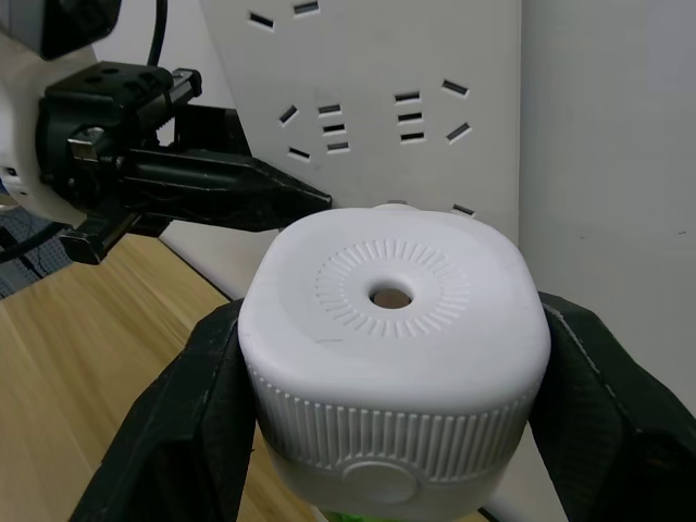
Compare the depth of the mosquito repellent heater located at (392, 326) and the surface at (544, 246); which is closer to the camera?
The mosquito repellent heater located at (392, 326).
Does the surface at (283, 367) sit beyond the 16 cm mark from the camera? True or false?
False.
